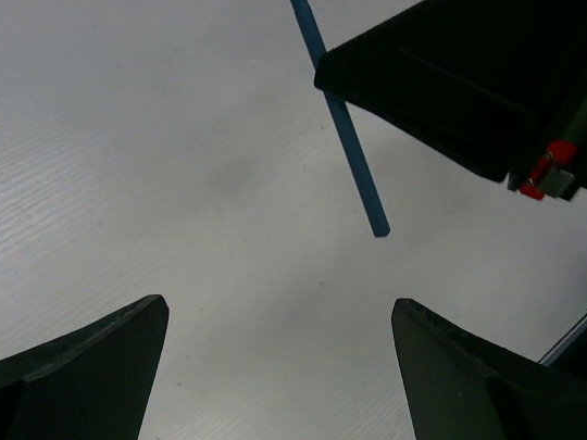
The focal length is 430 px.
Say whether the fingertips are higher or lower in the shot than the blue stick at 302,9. lower
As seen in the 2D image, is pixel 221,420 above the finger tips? no
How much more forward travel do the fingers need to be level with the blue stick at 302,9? approximately 9.0 cm
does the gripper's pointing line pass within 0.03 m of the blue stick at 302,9 no
